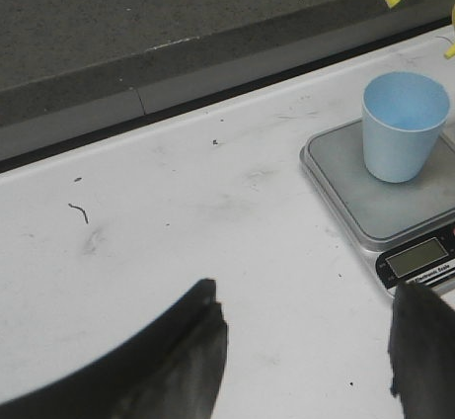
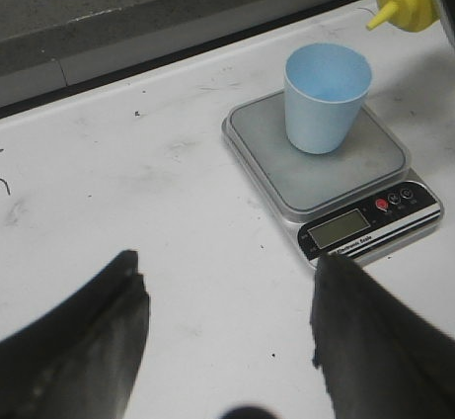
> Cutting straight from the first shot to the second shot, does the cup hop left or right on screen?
left
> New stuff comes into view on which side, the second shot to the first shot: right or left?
left
